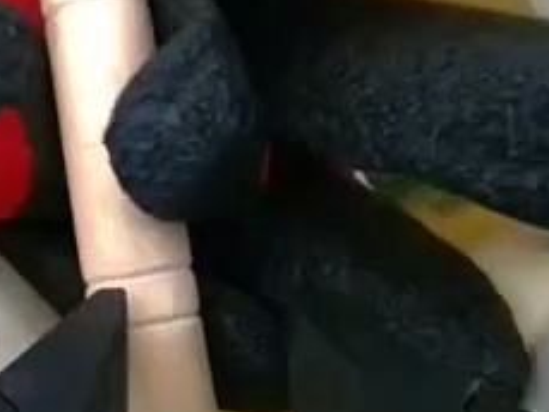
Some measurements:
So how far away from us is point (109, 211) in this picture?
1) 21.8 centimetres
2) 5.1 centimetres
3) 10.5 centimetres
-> 3
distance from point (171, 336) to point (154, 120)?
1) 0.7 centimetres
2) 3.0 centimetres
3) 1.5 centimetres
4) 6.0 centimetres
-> 2
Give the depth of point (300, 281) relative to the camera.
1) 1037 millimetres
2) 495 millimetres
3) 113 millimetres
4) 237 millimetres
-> 3
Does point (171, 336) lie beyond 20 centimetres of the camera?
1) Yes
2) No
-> 2
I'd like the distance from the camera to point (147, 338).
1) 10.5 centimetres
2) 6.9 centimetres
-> 1
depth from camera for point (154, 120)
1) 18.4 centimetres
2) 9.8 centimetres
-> 2
